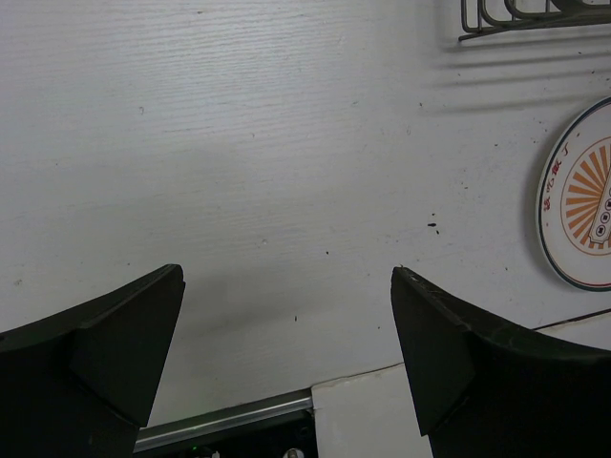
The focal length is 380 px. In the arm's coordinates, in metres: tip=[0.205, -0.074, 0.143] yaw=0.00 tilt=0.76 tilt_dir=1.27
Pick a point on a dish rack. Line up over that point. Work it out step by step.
Dish rack: at (497, 16)
Spot straight below the gripper: (244, 226)
Error right in the picture: about 0.202 m
Error up in the picture: about 0.160 m
Picture right, in the arm's axes = (cos(yaw), sin(yaw)) = (cos(0.00), sin(0.00)) = (1.000, 0.000)
Picture up, in the arm's axes = (-sin(yaw), cos(yaw)) = (0.000, 1.000)
Move = error right * picture right + error up * picture up = 0.202 * (1.000, 0.000) + 0.160 * (0.000, 1.000) = (0.202, 0.160) m
New position = tip + move = (0.205, -0.074) + (0.202, 0.160) = (0.407, 0.086) m
Length of the move = sqrt(0.202^2 + 0.160^2) = 0.258 m
Lined up before the move (within 0.02 m)? 0.258 >= 0.02, so no
